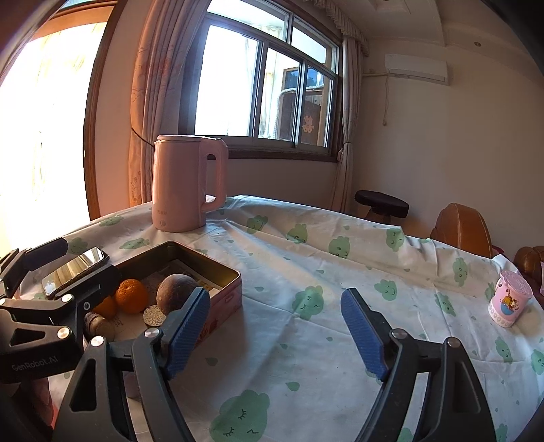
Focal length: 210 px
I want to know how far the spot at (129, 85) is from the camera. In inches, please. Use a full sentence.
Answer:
Looking through the camera, the spot at (129, 85) is about 24.9 inches away.
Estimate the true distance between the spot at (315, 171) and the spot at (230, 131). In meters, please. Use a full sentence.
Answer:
In the real scene, the spot at (315, 171) and the spot at (230, 131) are separated by 1.001 meters, point to point.
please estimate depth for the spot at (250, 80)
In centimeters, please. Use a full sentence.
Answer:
The spot at (250, 80) appears at a camera distance of 124.8 centimeters.
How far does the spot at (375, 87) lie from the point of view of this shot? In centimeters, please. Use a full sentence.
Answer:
In this image, the depth of the spot at (375, 87) is roughly 186.3 centimeters.
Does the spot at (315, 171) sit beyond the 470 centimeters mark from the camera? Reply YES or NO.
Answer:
NO.
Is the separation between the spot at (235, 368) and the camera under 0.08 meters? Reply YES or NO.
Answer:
NO.
